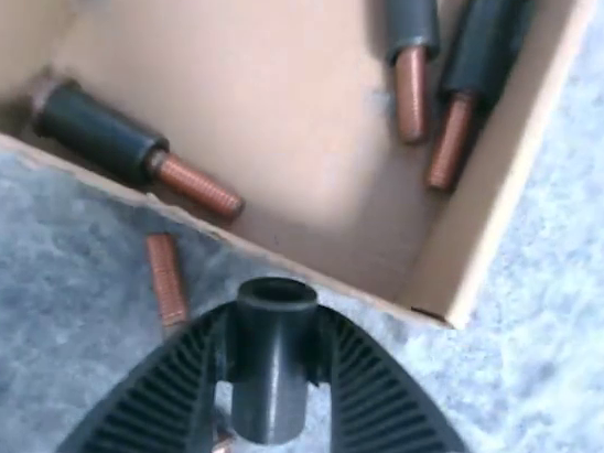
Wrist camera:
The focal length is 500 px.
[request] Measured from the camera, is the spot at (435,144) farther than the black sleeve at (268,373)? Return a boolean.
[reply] True
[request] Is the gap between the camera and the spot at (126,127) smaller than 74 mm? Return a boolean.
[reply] False
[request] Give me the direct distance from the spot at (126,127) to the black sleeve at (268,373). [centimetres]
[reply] Approx. 9.7 cm.
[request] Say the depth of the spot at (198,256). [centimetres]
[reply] Approx. 17.6 cm.
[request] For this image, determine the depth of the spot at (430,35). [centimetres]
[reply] Approx. 16.6 cm.
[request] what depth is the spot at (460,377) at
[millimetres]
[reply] Approx. 167 mm.
